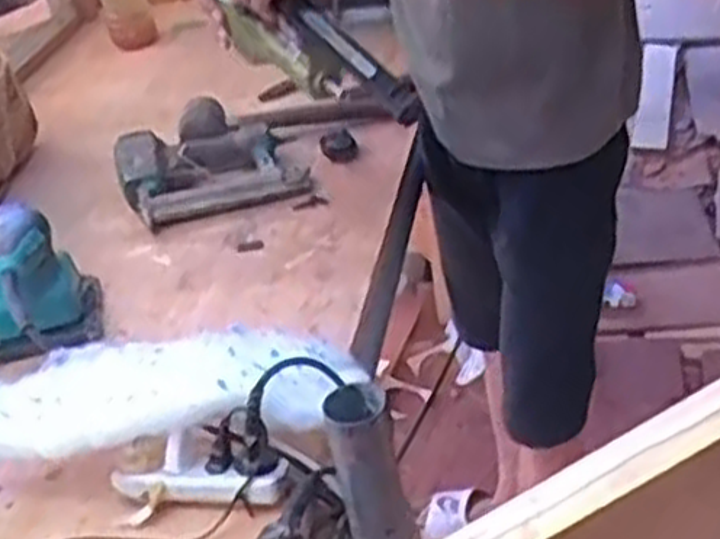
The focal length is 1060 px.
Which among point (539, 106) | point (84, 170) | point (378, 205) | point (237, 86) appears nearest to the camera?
point (539, 106)

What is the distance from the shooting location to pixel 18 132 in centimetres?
145.5

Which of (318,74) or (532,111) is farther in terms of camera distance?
(532,111)

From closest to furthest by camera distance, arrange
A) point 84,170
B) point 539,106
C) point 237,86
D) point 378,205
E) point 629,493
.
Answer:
point 629,493 < point 539,106 < point 378,205 < point 84,170 < point 237,86

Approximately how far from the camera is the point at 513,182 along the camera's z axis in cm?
120.9

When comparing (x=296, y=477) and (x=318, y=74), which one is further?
(x=318, y=74)

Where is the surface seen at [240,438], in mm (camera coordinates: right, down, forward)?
(-97, 138, 888)

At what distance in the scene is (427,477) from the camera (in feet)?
6.885

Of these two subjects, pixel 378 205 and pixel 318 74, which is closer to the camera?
pixel 318 74

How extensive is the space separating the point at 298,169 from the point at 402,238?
0.220 m

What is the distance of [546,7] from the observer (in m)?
0.991

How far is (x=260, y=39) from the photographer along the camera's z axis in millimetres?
1101

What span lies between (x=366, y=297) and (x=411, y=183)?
1.034ft

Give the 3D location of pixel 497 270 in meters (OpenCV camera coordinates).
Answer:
(0.170, 0.002, 1.307)

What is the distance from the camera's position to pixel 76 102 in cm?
160.9

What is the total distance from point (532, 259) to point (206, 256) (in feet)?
1.238

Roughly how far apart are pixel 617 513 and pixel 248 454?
0.596 metres

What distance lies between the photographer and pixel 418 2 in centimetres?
109.5

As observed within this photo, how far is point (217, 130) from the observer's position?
1394 mm

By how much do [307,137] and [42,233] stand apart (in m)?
0.421

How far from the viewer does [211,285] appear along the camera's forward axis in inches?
46.02

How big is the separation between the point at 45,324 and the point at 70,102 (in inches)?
24.02

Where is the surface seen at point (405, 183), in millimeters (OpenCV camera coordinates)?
(58, -108, 1332)
